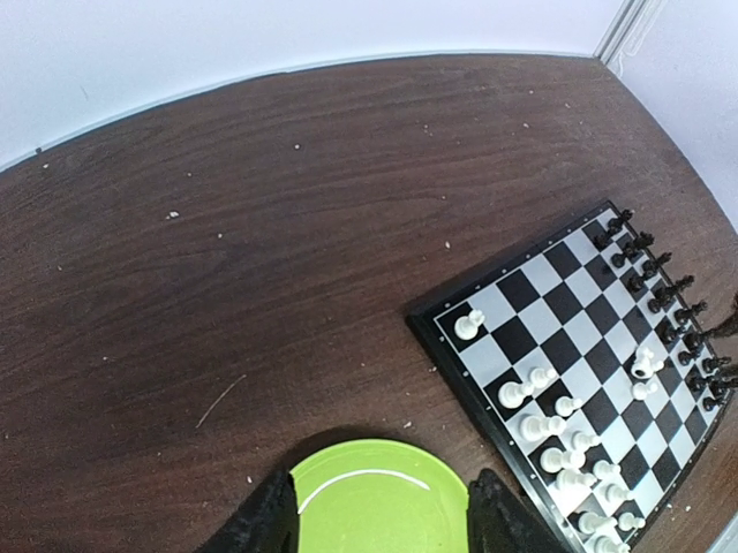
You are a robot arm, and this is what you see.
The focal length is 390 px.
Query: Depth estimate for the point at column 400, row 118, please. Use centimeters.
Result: 40.6
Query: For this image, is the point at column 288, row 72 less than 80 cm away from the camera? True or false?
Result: True
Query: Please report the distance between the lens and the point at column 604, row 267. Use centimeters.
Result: 33.8
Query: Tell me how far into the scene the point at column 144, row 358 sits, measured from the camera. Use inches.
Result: 10.4
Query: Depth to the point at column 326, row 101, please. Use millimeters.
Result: 403
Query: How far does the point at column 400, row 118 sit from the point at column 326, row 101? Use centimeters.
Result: 8.6
